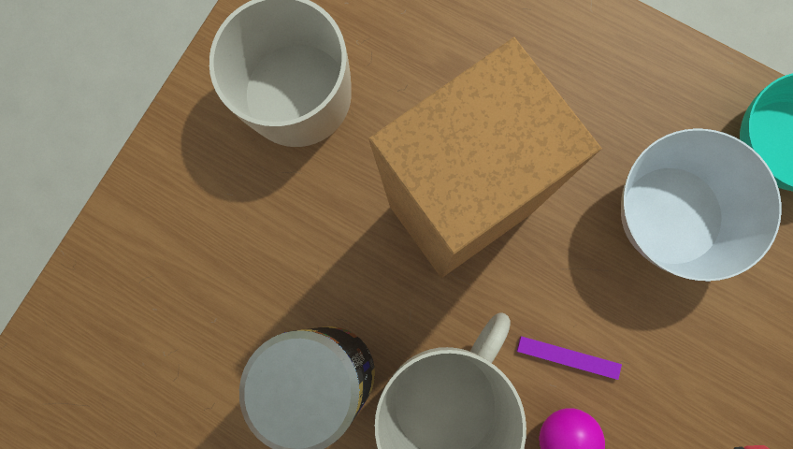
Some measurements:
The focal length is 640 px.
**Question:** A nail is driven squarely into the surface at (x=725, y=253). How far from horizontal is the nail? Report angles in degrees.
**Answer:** 17

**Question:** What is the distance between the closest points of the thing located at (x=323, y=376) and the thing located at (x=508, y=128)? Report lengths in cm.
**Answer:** 7

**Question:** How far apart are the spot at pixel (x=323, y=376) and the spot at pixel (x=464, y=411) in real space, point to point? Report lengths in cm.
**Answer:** 15

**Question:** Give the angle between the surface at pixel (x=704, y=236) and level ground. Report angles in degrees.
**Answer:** 0

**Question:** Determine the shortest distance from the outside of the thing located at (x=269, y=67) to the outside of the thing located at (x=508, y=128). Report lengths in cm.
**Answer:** 7

